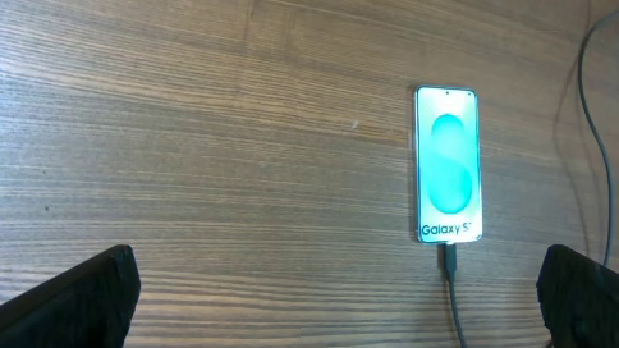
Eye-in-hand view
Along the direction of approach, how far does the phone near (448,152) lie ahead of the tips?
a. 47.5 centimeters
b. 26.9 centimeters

b

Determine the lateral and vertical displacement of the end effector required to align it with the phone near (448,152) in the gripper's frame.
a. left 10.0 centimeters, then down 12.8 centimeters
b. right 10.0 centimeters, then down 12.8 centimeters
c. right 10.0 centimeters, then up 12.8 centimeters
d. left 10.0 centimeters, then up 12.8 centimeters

b

